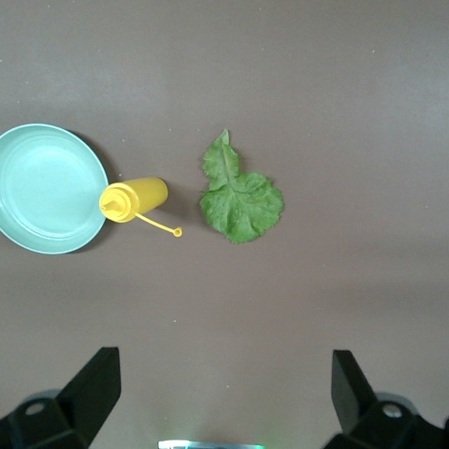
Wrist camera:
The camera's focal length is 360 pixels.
if the hand moves 30 inches straight ahead, does it still fall short of the leaf at (x=241, y=205) -> Nope.
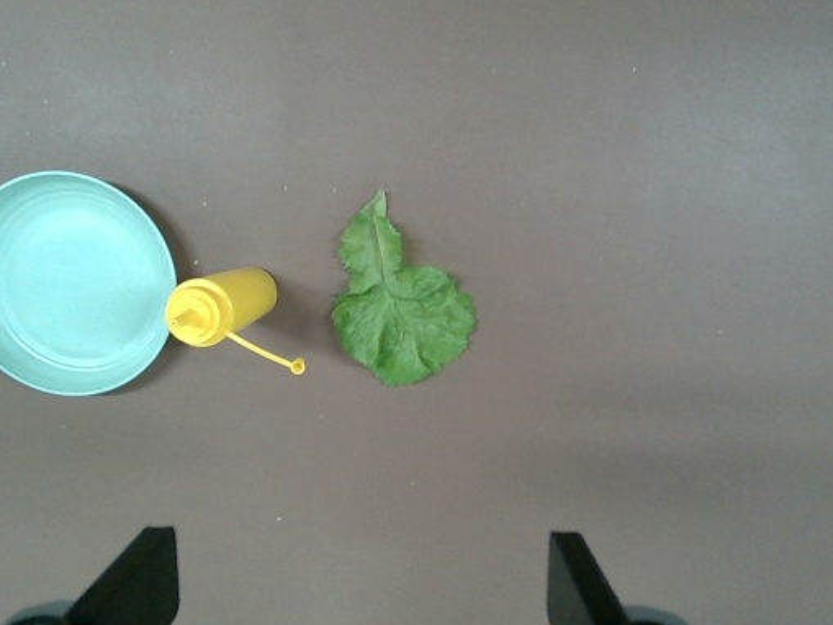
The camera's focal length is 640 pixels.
if the hand moves 10 inches straight ahead, does it still fall short of the leaf at (x=403, y=319) -> Yep.
